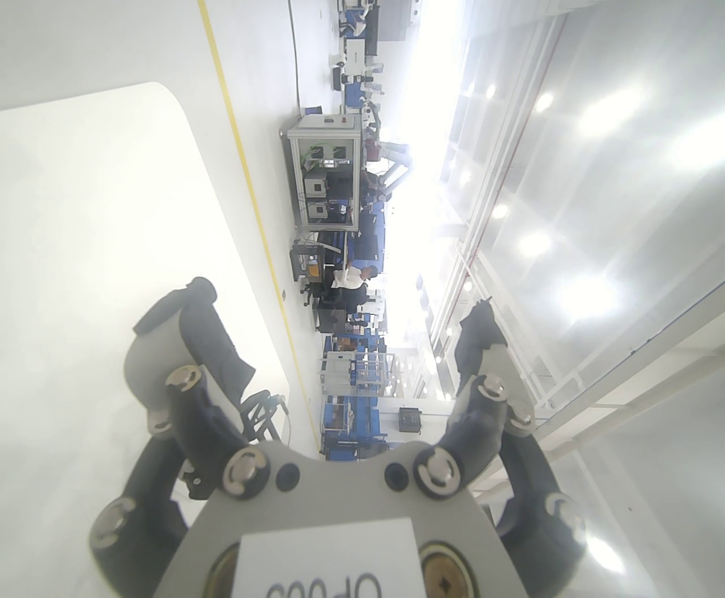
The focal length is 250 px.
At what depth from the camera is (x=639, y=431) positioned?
180.81 inches

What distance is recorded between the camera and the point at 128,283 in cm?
30.1

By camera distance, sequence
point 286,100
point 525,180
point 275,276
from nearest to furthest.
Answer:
point 275,276 → point 286,100 → point 525,180

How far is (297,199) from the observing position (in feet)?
11.34

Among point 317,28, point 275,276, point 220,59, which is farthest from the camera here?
point 317,28

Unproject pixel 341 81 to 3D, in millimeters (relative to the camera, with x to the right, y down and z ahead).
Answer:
(-179, -5193, 6085)

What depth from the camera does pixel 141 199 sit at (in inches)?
12.49

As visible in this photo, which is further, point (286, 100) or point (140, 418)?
point (286, 100)

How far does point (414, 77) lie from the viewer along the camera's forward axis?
21.021 ft

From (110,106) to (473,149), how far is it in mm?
8301

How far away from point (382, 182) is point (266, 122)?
73.16 inches

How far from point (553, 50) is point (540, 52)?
0.22m

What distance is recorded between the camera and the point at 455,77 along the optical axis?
6449mm

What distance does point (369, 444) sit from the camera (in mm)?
6253

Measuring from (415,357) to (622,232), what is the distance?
17.826 feet

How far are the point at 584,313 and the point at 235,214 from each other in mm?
6182

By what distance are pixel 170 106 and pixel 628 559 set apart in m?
7.00

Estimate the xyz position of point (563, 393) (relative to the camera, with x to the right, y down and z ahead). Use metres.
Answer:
(4.610, 2.072, 5.418)

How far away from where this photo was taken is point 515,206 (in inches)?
242.67

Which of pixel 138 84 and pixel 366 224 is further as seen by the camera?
pixel 366 224

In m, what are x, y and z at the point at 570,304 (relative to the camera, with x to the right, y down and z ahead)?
(4.454, 0.157, 5.074)

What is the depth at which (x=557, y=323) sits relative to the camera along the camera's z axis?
17.654 ft

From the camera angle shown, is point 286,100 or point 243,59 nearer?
point 243,59
